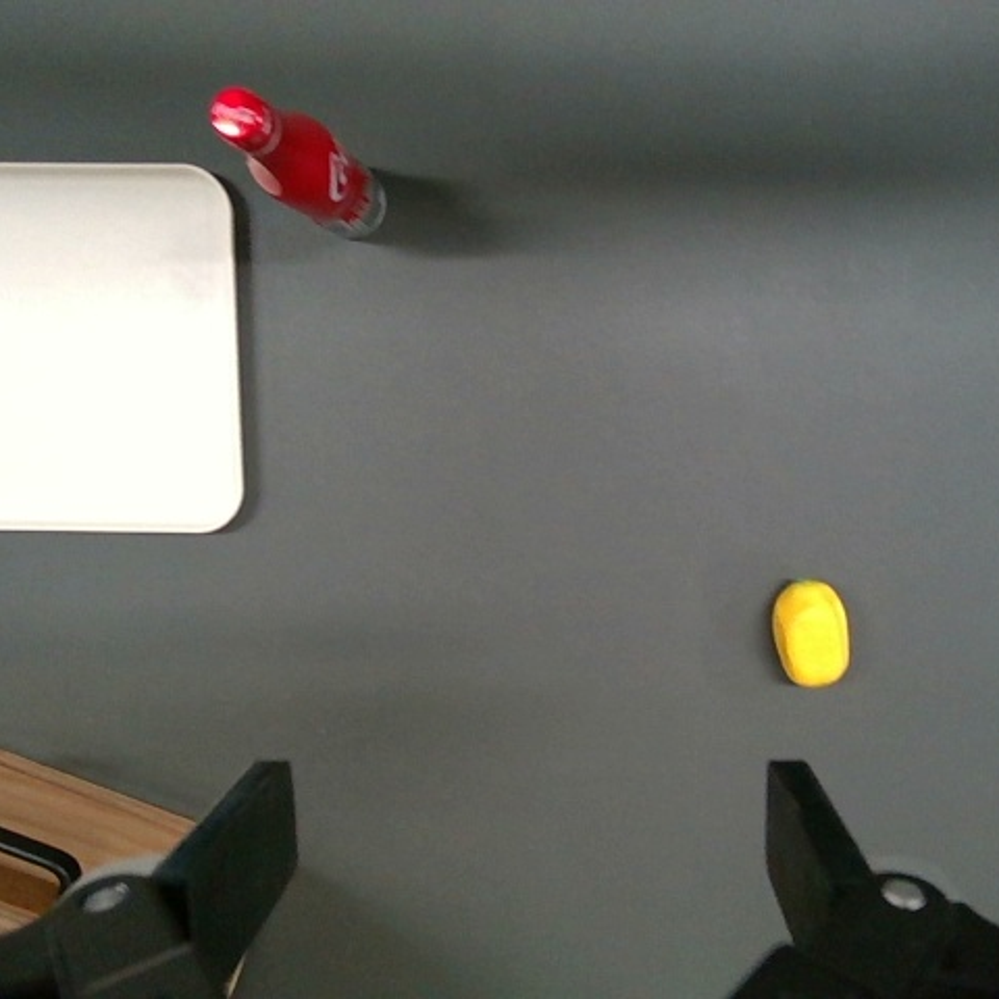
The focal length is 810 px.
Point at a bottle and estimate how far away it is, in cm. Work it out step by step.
Location: (300, 165)
Edge pixels: (266, 191), (328, 129)
Span in the image = sqrt((328 - 266)**2 + (191 - 129)**2) = 88 px
Actual span ~ 5.1 cm
Distance = focal length * actual span / span in the image = 810 * 5.1 / 88 = 46.9 cm
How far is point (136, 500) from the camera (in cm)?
60.5
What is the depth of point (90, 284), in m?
0.585
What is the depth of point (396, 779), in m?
0.634
